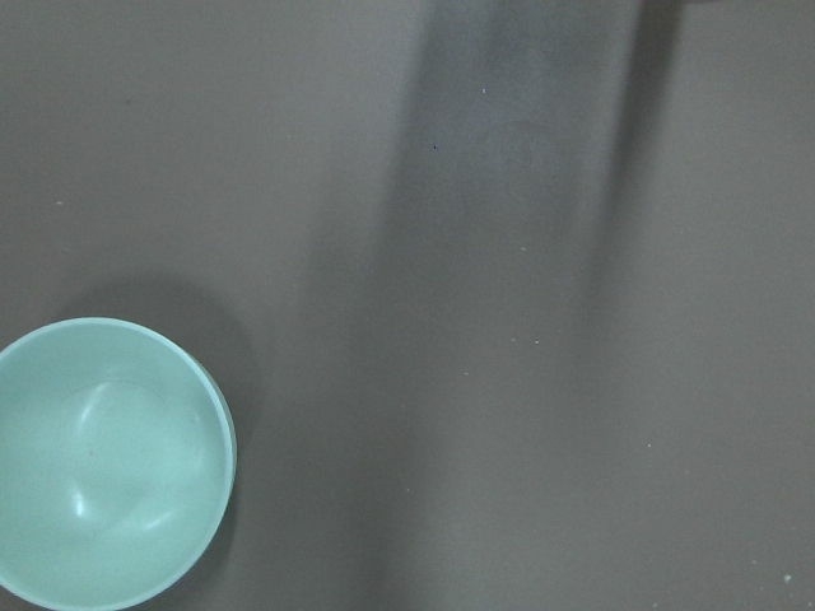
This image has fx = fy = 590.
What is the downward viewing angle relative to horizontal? 85°
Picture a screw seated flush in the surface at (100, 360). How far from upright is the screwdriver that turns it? 60°
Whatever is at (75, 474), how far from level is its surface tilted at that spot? 23°
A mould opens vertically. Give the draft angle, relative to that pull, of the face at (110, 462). 87°
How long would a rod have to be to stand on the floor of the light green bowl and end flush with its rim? 50 millimeters
